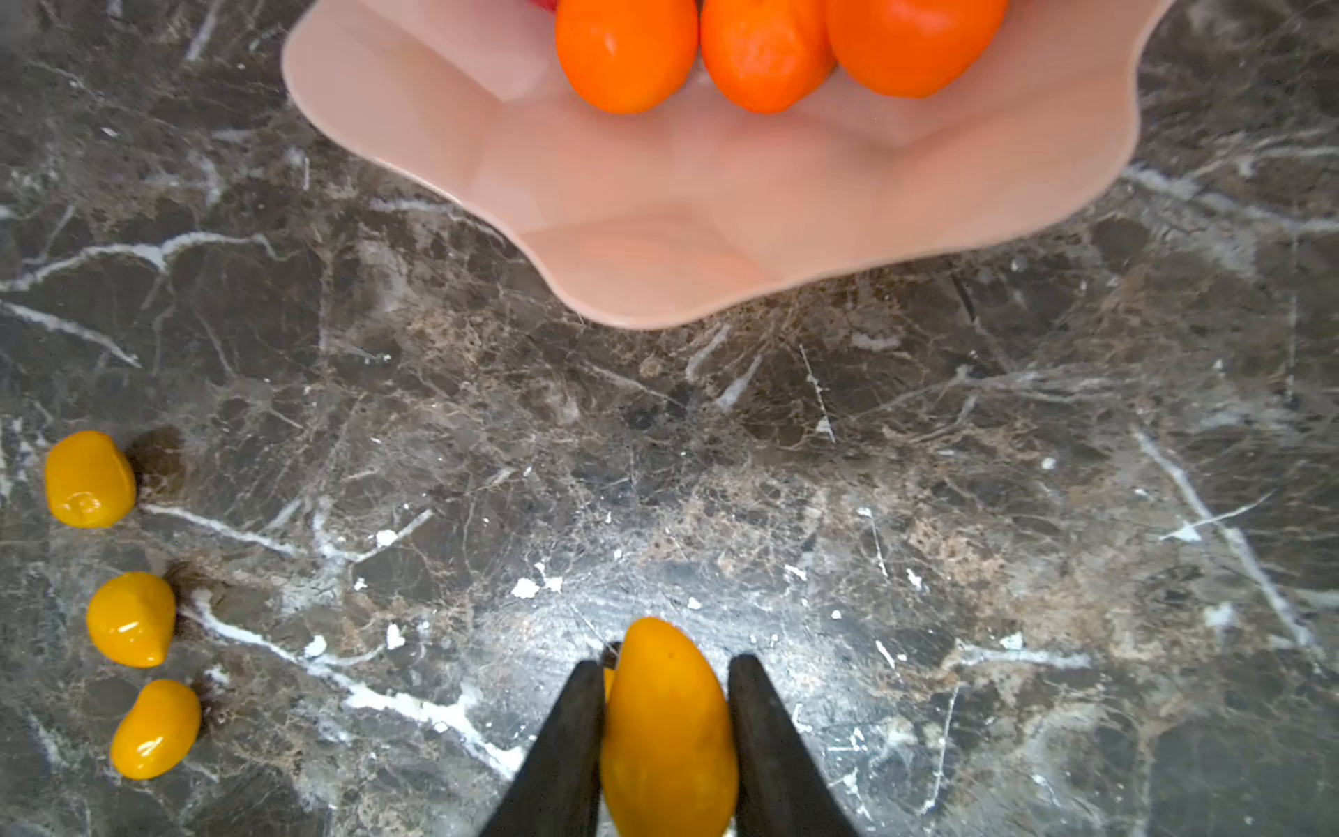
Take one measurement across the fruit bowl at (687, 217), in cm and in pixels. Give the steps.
Actual span ~ 16.7 cm
Opposite edges: (380, 164), (1123, 164)
Span in the image = 1123 - 380 = 743 px
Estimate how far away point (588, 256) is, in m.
0.122
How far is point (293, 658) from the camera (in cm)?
20.6
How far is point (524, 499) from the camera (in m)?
0.187
